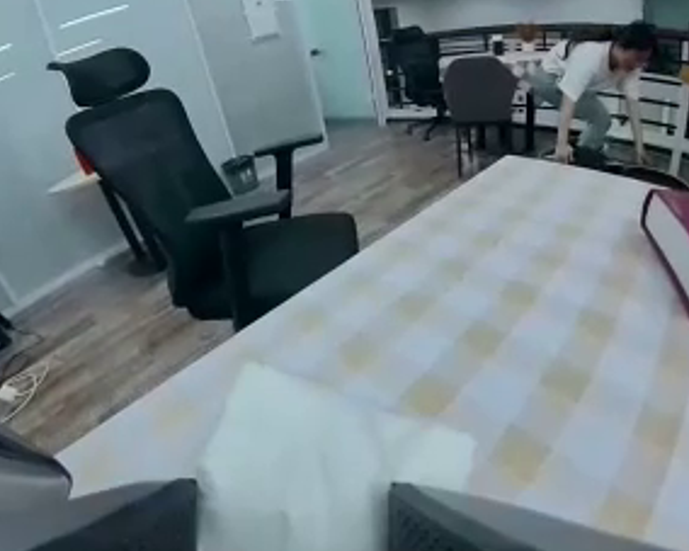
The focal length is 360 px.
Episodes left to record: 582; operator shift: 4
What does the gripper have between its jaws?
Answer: A crumpled white piece of soft material, like a tissue or cloth, is between its jaws.
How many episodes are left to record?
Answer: There are 582 episodes left to record.
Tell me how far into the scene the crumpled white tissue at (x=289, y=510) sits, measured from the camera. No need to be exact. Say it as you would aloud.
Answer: Eight centimetres
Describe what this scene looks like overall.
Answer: This is an indoor office-like room with a wood-look floor and pale walls, seen from just above a table with a checked cloth. Chairs stand around the room, and a dark red book-like object sits at the table's right edge. In the background, a person in a white top is bending over.
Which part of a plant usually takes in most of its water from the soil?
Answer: The roots
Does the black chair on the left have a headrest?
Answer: Yes, it does.
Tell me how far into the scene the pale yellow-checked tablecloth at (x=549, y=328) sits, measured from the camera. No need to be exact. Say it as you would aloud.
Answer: Twenty-eight centimetres
